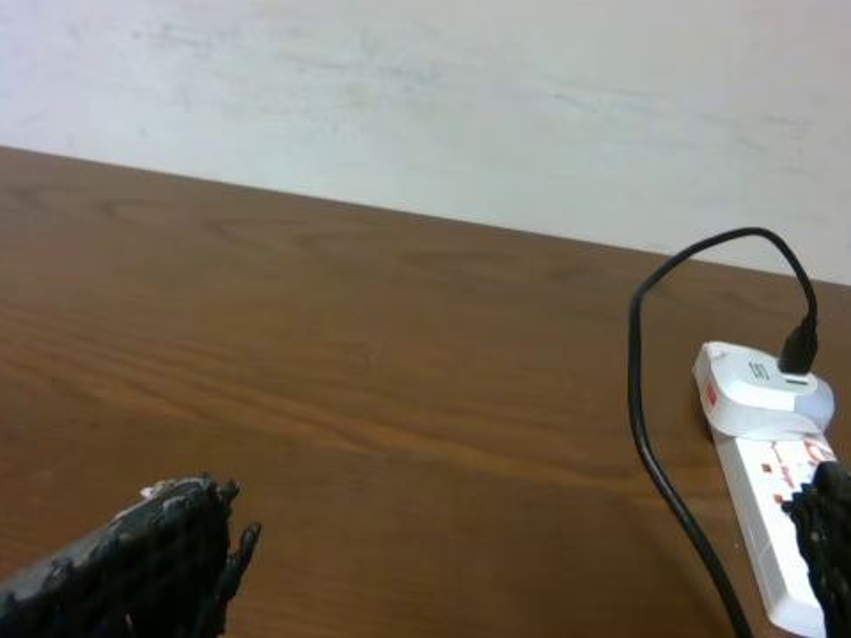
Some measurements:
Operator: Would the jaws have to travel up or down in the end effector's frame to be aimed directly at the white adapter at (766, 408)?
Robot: down
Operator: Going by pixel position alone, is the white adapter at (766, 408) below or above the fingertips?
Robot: above
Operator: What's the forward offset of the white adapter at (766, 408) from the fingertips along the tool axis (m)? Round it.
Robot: 0.20 metres
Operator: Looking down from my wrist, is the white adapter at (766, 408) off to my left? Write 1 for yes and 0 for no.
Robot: 0
